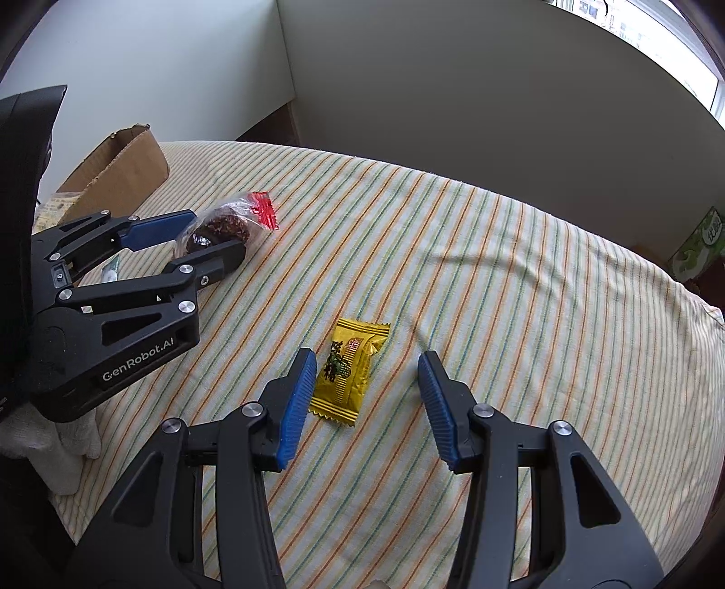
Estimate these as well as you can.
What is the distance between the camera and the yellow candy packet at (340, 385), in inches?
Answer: 4.5 in
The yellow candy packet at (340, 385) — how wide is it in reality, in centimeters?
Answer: 1.9 cm
